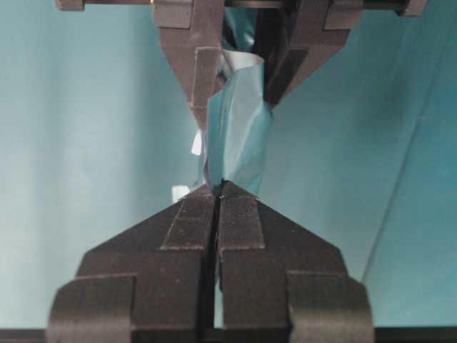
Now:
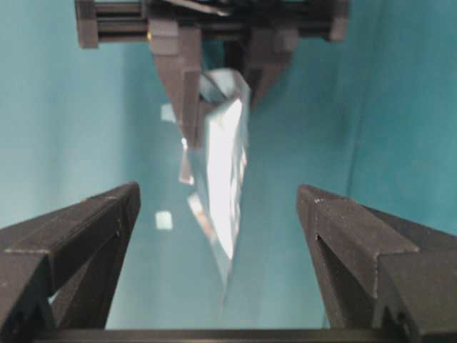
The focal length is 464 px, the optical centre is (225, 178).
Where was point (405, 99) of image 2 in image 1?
out of view
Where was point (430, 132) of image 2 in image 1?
out of view
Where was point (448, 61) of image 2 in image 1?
out of view
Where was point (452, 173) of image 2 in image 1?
out of view
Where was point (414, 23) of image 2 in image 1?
out of view
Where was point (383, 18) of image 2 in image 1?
out of view
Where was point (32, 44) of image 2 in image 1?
out of view
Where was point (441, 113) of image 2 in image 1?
out of view
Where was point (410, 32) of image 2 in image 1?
out of view
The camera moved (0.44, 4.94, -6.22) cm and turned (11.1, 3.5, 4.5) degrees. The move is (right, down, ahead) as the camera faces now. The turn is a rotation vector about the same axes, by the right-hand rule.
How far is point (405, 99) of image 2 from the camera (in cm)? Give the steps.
In image 1: out of view, so can't triangulate
Depth by eye ~ 37.0 cm
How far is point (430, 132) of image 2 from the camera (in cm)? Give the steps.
In image 1: out of view, so can't triangulate
Depth by eye ~ 38.4 cm
